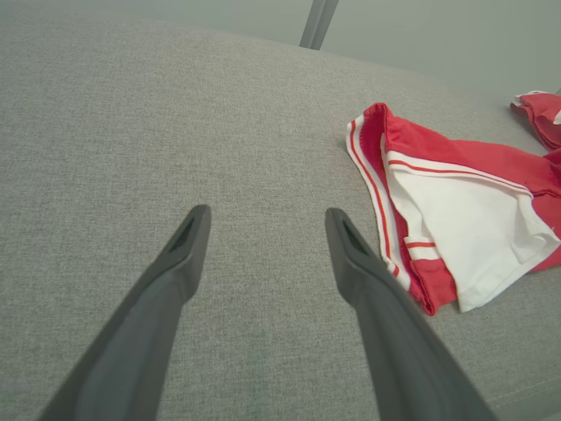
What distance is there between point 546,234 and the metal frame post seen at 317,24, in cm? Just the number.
64.1
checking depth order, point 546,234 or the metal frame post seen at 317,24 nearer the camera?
point 546,234
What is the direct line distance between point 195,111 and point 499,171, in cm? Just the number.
30.1
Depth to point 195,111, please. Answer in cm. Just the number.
24.0
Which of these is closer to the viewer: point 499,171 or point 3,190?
point 3,190
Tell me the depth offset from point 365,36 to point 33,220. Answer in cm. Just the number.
-57.0
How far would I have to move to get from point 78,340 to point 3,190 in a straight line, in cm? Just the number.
10.6
